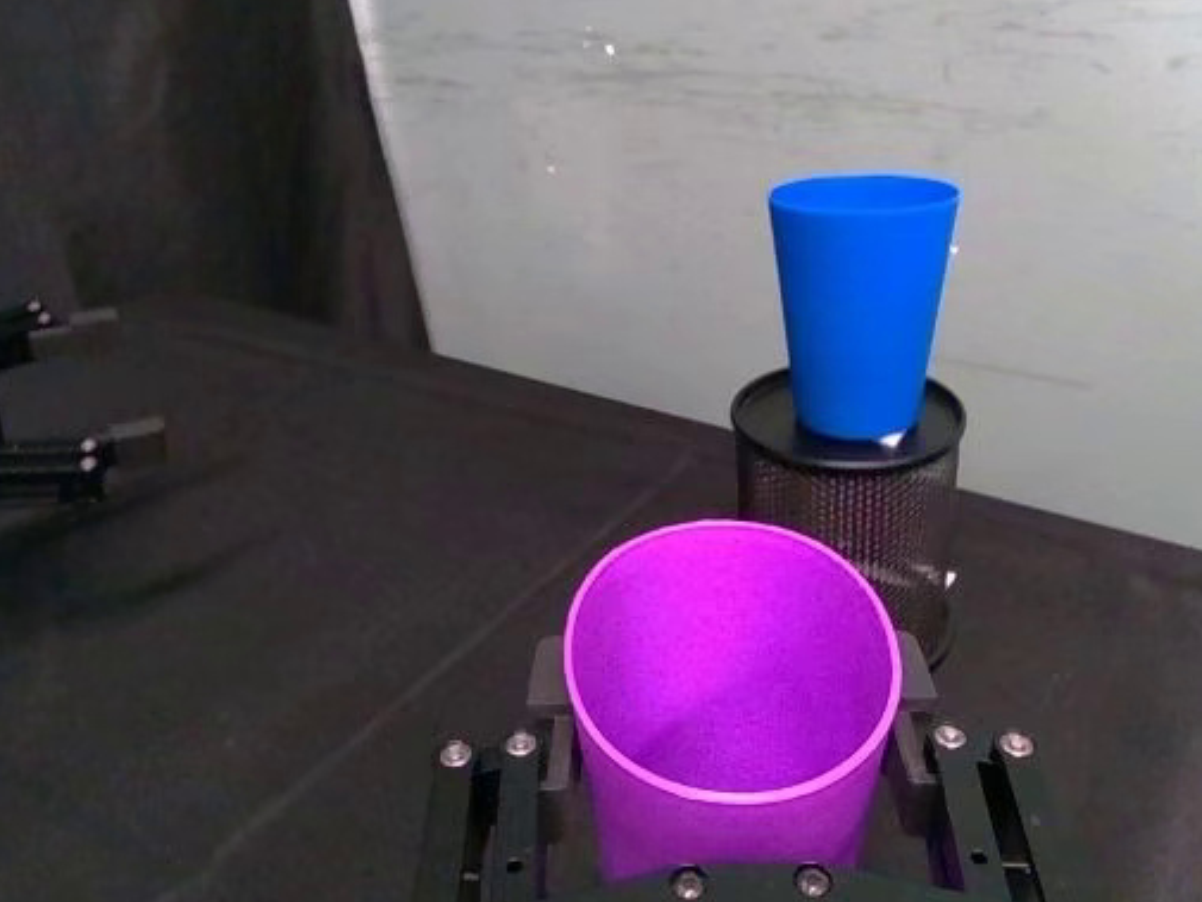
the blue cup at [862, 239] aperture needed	0.05 meters
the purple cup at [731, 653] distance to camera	0.17 meters
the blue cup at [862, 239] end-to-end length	0.10 meters
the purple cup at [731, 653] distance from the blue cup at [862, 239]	0.16 meters
